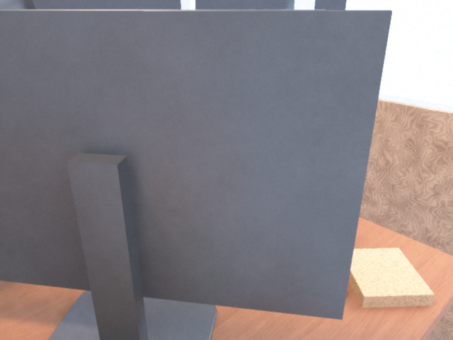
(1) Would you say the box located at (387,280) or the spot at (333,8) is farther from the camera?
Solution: spot at (333,8)
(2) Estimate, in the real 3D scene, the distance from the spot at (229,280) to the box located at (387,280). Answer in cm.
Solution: 30.0
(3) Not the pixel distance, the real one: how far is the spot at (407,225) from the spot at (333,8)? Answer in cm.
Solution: 503.9
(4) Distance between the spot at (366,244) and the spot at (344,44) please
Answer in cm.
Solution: 50.7
